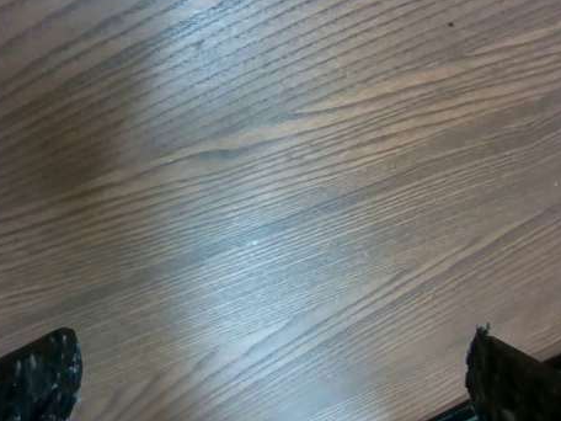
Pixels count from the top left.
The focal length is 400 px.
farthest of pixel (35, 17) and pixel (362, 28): pixel (362, 28)
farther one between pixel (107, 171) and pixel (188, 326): pixel (188, 326)
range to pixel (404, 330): 382mm
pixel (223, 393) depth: 348mm
